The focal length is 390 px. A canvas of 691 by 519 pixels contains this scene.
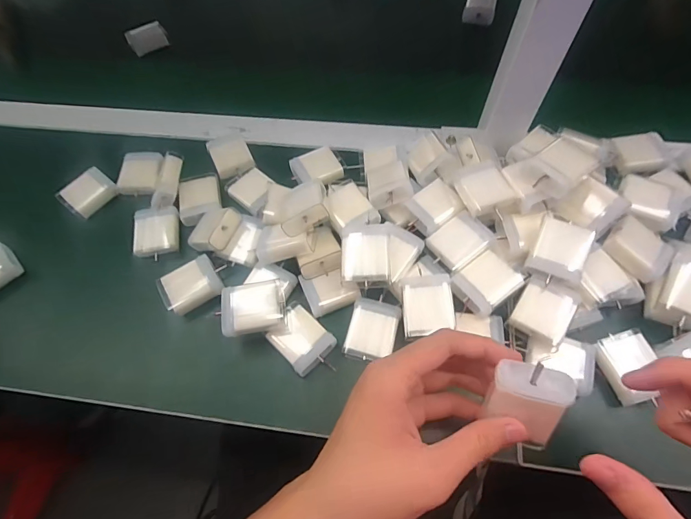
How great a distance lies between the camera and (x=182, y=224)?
1.308 ft

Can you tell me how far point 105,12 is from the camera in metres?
0.849

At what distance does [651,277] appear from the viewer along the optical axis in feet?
1.075

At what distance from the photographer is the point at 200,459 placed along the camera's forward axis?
728mm

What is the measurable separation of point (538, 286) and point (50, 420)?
110.6 cm

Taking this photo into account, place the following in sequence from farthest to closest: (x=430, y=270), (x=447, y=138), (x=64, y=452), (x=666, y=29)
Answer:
(x=64, y=452) → (x=666, y=29) → (x=447, y=138) → (x=430, y=270)

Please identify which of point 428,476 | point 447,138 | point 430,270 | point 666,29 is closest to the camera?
point 428,476

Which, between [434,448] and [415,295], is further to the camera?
[415,295]

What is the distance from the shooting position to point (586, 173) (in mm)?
341

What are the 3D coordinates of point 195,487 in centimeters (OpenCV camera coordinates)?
(-27.5, 41.7, 71.0)

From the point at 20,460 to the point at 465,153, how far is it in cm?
109.8

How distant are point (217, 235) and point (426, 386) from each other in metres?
0.221

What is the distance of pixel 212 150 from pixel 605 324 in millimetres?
427

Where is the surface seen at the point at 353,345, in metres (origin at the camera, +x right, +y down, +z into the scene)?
(0.007, 0.071, 0.321)

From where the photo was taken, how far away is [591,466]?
19.5 cm

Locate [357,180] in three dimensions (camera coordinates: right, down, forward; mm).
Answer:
(13, -83, 405)

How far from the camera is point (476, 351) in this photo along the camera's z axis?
0.774 feet

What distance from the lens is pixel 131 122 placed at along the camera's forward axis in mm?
482

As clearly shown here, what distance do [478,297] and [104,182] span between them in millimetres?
396

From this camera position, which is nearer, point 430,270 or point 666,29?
point 430,270

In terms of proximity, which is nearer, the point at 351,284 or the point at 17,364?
the point at 351,284

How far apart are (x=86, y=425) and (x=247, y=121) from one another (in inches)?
38.06

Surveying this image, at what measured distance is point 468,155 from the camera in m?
0.380
